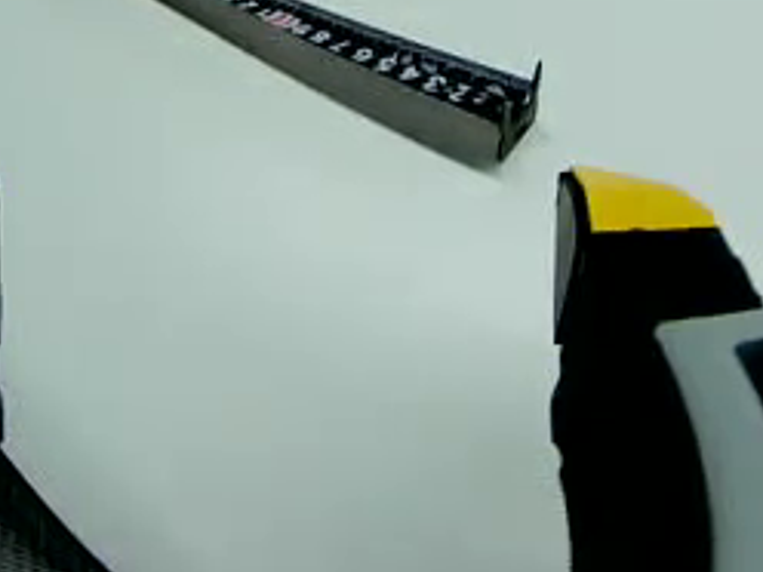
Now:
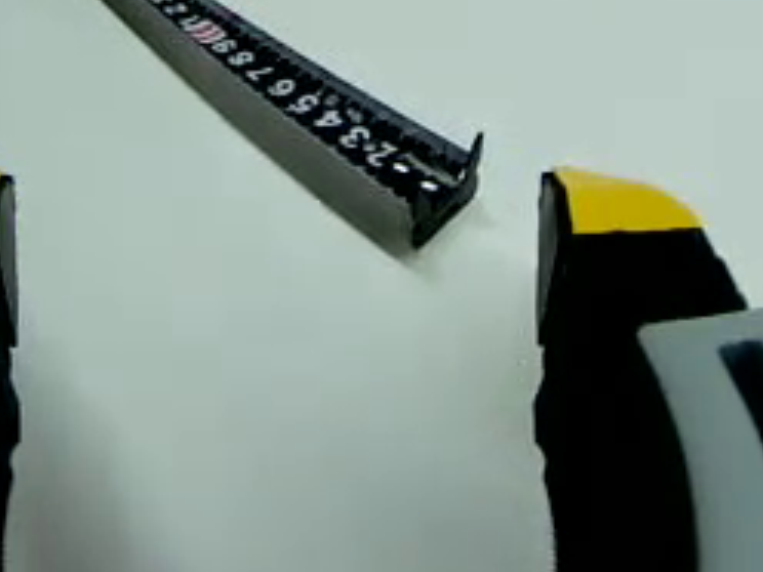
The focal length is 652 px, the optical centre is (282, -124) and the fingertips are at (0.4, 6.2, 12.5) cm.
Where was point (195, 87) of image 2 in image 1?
[277, 66]
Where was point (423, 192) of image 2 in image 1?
[505, 110]
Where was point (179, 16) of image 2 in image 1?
[254, 10]
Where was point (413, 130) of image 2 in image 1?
[481, 71]
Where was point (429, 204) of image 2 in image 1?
[509, 120]
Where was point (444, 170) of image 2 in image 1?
[513, 96]
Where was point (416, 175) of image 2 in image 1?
[494, 101]
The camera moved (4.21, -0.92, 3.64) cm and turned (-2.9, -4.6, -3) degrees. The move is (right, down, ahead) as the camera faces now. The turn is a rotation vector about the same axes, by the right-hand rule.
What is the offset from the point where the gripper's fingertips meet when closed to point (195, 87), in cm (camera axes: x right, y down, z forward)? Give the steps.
In image 1: (277, 66)
Lens distortion: small
With the camera's turn undone = (277, 66) rotated by (2.9, 4.6, 3) degrees = (320, 32)
Parallax in x = 320 - 195 = 125 px
Pixels from centre = 320 - 282 = 38 px
Depth = (focal length * move right - pixels from centre * move ahead) / parallax = (652 * 4.21 - 38 * 3.64) / 125 = (2744.92 - 138.32) / 125 = 2606.6 / 125 = 20.9 cm
Right of the camera ~ -2.9 cm
Down from the camera ~ 7.1 cm
From the fingertips = (right, down, depth) - fingertips = (-2.9, 7.1, 20.9) - (0.4, 6.2, 12.5) = (-3.3, 0.9, 8.4) cm
Would closing now pinch that exact spot? no
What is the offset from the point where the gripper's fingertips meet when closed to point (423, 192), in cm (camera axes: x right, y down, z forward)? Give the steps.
In image 1: (505, 110)
Lens distortion: too large to triangulate
Estimated depth ~ 13.8 cm
Right of the camera ~ 3.3 cm
Down from the camera ~ 7.4 cm
From the fingertips = (right, down, depth) - fingertips = (3.3, 7.4, 13.8) - (0.4, 6.2, 12.5) = (2.9, 1.2, 1.3) cm
Would closing now pinch that exact spot? maybe
